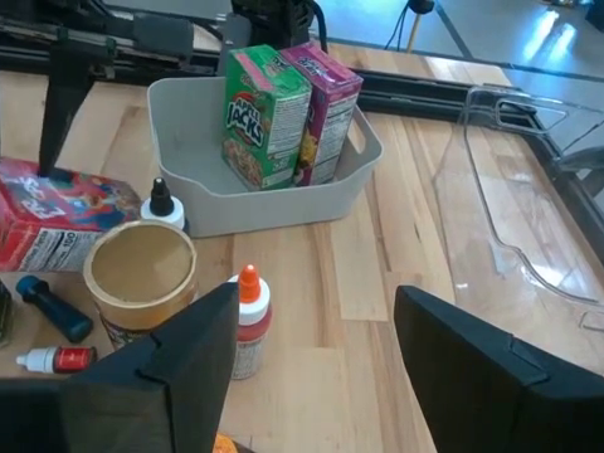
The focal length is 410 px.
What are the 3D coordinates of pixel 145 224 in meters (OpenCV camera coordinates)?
(-0.090, -0.001, 0.230)

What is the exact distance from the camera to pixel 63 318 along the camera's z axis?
28.3 centimetres

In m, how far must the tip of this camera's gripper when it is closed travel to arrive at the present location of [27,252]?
0.20

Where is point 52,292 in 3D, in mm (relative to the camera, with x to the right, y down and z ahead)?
(-188, 50, 299)

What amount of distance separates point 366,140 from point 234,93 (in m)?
0.13

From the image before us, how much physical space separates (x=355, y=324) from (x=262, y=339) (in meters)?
0.11

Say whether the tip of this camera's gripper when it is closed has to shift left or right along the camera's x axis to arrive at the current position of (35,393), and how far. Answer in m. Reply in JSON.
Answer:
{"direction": "left", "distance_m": 0.029}

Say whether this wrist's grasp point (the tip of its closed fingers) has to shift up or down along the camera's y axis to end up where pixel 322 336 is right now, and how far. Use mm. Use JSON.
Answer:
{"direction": "down", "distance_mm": 69}

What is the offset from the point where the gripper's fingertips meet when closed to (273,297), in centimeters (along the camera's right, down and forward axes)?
(-3.1, 4.1, 23.4)

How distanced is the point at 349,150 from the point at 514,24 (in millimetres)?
3549

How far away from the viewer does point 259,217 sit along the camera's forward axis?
1.220 feet

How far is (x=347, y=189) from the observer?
0.38 m

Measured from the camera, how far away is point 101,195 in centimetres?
28.1

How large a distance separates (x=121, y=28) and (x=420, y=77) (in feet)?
1.58

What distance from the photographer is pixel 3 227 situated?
21.7cm

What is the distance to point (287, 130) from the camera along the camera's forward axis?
1.176 ft

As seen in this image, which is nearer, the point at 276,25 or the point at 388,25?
the point at 276,25

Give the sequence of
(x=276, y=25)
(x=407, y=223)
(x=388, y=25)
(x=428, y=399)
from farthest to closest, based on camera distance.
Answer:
(x=388, y=25) > (x=276, y=25) > (x=407, y=223) > (x=428, y=399)

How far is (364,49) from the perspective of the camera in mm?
666

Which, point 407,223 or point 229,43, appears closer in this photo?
point 407,223

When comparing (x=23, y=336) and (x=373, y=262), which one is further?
(x=373, y=262)

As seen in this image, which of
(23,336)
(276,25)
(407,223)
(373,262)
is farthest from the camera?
(276,25)

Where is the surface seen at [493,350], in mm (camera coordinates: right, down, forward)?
(32, 21, 69)

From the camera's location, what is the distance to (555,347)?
1.076ft

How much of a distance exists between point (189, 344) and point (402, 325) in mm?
55

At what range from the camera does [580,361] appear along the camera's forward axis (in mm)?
346

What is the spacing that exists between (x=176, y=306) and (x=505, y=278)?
24.0 cm
